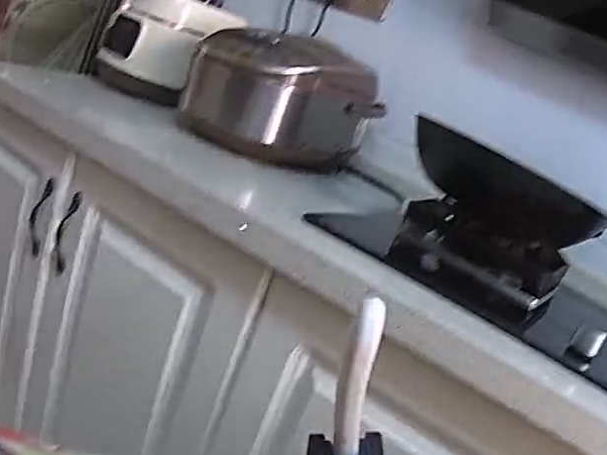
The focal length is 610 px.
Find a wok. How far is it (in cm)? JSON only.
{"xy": [509, 198], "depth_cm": 72.6}
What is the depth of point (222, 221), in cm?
67.4
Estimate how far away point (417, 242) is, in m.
0.81
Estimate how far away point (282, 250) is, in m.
0.64
